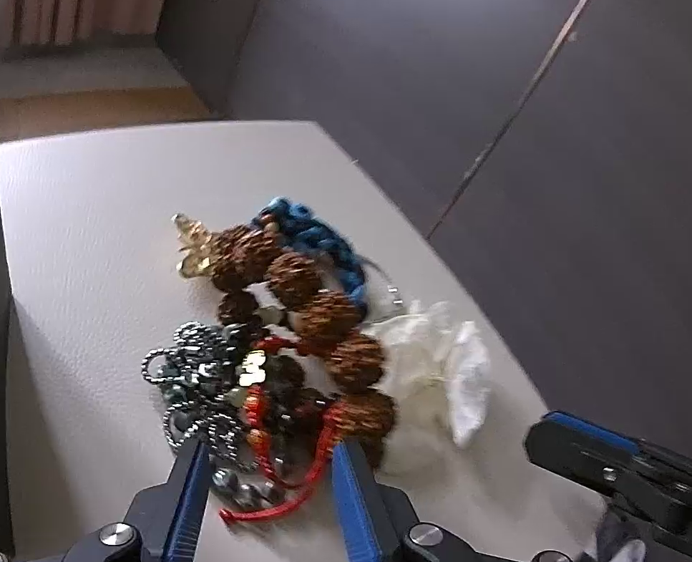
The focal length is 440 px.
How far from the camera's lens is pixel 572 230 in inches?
21.21

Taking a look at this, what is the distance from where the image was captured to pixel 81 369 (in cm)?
14.5

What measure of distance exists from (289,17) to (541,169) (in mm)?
663

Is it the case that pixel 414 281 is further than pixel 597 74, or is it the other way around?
pixel 597 74

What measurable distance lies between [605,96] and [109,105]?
3.876 feet

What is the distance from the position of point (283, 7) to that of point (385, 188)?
1.720 ft

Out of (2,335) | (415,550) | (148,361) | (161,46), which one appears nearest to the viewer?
(415,550)

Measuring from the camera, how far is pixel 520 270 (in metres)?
0.609

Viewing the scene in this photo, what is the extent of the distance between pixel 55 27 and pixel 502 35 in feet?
4.565

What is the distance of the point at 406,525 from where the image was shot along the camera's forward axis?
7.9cm

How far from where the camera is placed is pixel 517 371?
253 mm

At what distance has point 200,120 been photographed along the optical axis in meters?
1.155

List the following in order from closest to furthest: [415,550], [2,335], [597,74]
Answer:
[415,550] → [2,335] → [597,74]

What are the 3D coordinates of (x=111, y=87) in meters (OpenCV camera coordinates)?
(-0.683, -0.623, 1.125)

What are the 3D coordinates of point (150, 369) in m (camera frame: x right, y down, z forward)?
(-0.077, 0.034, 0.160)

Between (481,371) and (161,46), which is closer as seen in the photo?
(481,371)

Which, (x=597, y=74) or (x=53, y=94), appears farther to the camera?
(x=53, y=94)

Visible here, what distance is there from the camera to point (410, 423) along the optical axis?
7.60 inches

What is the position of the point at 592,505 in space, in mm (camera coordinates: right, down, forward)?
(152, 122, 206)

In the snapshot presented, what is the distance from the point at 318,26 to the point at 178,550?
95.2 centimetres

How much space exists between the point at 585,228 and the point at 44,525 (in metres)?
0.613

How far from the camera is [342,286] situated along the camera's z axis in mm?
237

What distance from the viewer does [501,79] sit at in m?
0.571
